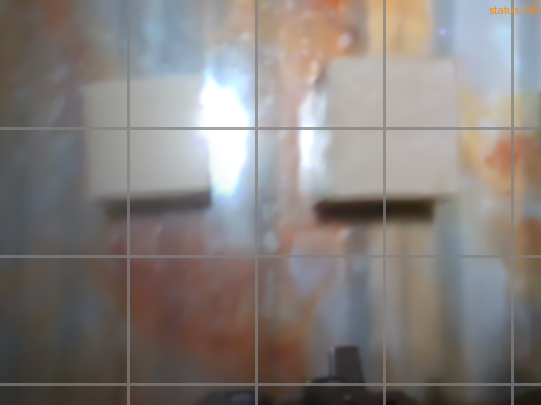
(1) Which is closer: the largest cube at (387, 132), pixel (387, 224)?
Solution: The largest cube at (387, 132).
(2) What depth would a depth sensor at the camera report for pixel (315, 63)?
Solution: 39.5 cm.
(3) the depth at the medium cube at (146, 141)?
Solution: 33.9 cm.
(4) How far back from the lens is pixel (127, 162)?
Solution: 33.8 cm.
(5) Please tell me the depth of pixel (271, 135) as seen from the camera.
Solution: 39.2 cm.
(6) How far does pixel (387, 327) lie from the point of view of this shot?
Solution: 38.8 cm.
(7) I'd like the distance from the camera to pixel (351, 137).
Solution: 33.2 cm.
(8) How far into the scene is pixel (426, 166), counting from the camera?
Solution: 33.3 cm.
